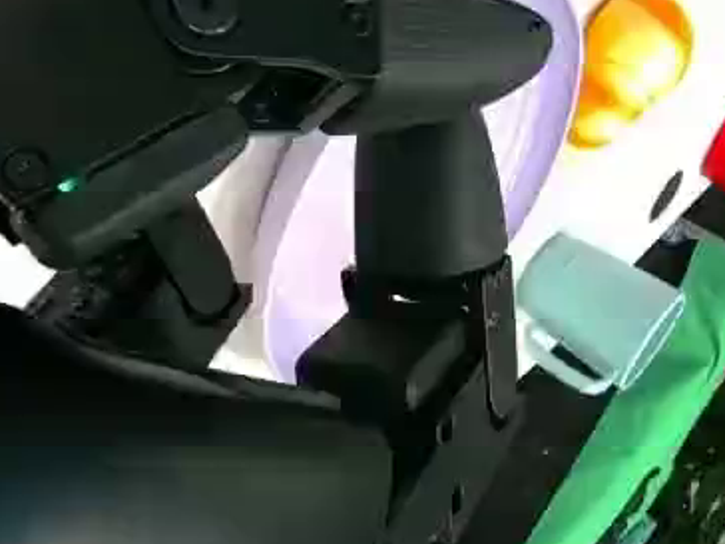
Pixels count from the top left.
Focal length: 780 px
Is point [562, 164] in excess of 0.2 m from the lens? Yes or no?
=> Yes
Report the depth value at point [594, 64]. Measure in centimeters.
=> About 39.2 cm.
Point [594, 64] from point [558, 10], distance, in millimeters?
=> Close to 73 mm.
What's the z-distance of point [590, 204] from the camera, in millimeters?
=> Its depth is about 570 mm.
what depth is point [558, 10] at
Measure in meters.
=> Somewhere near 0.328 m.
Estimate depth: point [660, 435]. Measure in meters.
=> Its depth is about 1.020 m.
